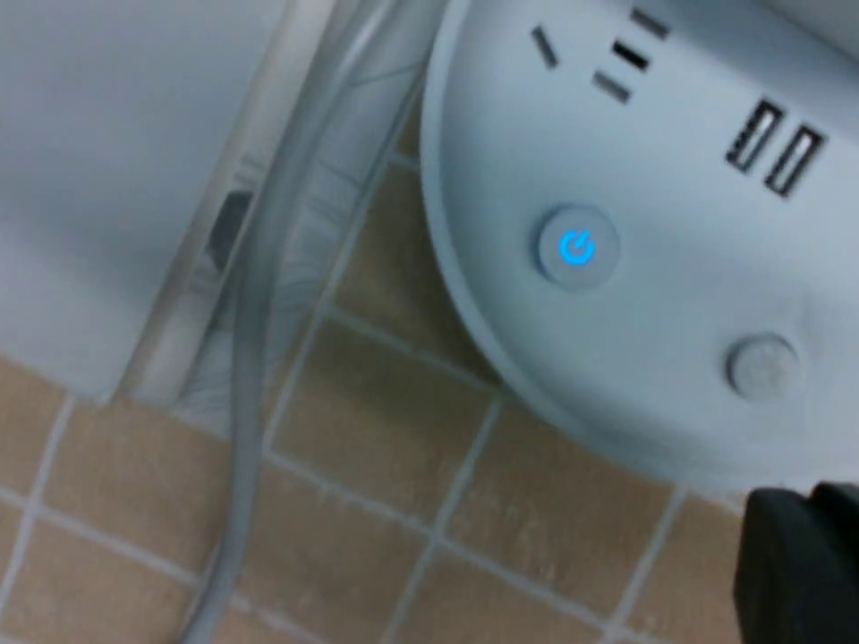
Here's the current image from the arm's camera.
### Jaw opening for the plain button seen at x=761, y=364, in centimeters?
1.3

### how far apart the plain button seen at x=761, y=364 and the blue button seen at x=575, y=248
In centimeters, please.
4.1

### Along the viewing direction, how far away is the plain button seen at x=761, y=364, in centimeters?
15.3

